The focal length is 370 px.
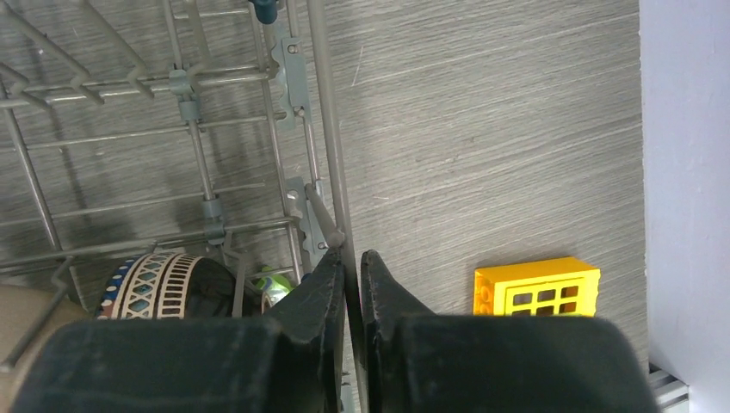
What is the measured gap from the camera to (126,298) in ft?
0.516

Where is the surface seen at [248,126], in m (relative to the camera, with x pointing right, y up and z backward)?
(-0.075, 0.057, -0.250)

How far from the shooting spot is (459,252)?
0.307 m

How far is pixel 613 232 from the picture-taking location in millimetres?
338

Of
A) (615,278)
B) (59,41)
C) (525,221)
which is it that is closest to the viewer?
(59,41)

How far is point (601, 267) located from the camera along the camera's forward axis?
343mm

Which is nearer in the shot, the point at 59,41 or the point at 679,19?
the point at 59,41

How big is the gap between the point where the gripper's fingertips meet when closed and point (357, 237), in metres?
0.136

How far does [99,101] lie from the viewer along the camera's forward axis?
0.228 metres

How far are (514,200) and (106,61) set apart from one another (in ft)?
1.001

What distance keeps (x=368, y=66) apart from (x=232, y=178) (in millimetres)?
122

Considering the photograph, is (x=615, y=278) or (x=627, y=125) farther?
(x=615, y=278)

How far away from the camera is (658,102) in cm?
31.6

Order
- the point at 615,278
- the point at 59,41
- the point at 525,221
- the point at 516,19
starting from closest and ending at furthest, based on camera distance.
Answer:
1. the point at 59,41
2. the point at 516,19
3. the point at 525,221
4. the point at 615,278

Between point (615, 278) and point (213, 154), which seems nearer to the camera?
point (213, 154)

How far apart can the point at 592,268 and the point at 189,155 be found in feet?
1.051

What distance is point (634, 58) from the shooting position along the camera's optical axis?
0.304 m

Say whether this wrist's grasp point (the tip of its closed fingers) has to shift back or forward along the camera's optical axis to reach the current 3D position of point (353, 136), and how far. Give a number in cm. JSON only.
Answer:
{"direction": "forward", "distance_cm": 11.8}

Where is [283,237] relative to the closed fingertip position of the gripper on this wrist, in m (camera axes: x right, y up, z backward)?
(-0.053, -0.001, -0.123)

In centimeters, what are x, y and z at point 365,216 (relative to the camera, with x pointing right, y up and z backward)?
(0.4, -0.4, -28.3)

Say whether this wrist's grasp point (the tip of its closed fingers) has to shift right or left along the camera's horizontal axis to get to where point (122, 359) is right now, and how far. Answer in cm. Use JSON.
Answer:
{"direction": "left", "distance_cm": 1.8}

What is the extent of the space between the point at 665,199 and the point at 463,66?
0.235 m

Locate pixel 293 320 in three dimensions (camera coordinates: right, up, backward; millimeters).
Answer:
(-14, -23, -77)

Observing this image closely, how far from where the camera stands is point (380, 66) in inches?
10.28

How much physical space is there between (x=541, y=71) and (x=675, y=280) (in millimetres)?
261

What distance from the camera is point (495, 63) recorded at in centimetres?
27.9

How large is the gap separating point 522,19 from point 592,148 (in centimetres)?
12.4
